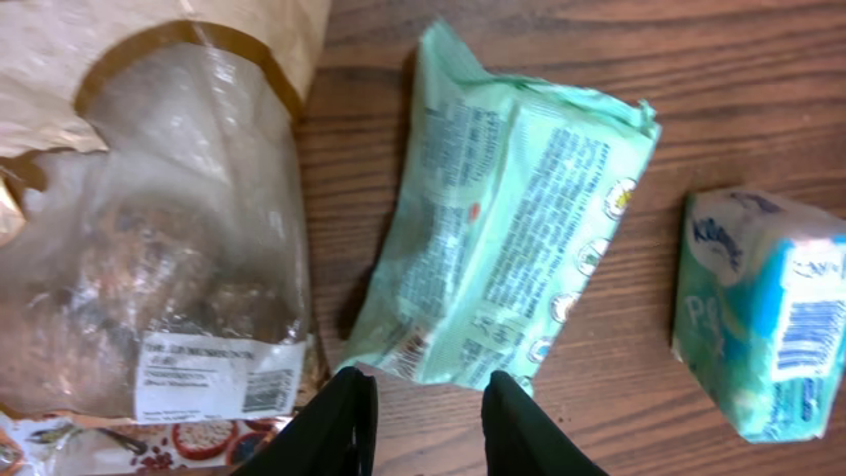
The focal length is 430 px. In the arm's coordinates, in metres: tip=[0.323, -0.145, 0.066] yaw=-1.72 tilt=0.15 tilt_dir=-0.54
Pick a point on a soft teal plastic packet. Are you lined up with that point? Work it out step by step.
Soft teal plastic packet: pixel (530, 150)
Going straight down, the gripper lands at: (413, 301)
Error right in the image ~ 0.032 m
Error up in the image ~ 0.047 m
Image right, in the arm's axes = (cos(yaw), sin(yaw)) = (cos(-1.72), sin(-1.72)) = (-0.149, -0.989)
Image up, in the arm's axes = (-sin(yaw), cos(yaw)) = (0.989, -0.149)
Move = error right * image right + error up * image up = 0.032 * (-0.149, -0.989) + 0.047 * (0.989, -0.149) = (0.042, -0.039) m
Target = tip + move = (0.323, -0.145) + (0.042, -0.039) = (0.365, -0.184) m
Distance to move = sqrt(0.042**2 + (-0.039)**2) = 0.057 m
Lined up (within 0.02 m)? 0.057 >= 0.02, so no
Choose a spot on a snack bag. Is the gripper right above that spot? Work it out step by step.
Snack bag: pixel (759, 348)
Going straight down, the gripper lands at: (413, 301)
Error right in the image ~ 0.103 m
Error up in the image ~ -0.009 m
Image right, in the arm's axes = (cos(yaw), sin(yaw)) = (cos(-1.72), sin(-1.72)) = (-0.149, -0.989)
Image up, in the arm's axes = (-sin(yaw), cos(yaw)) = (0.989, -0.149)
Move = error right * image right + error up * image up = 0.103 * (-0.149, -0.989) + (-0.009) * (0.989, -0.149) = (-0.024, -0.101) m
Target = tip + move = (0.323, -0.145) + (-0.024, -0.101) = (0.299, -0.246) m
Distance to move = sqrt((-0.024)**2 + (-0.101)**2) = 0.104 m
Lined up (within 0.02 m)? 0.104 >= 0.02, so no
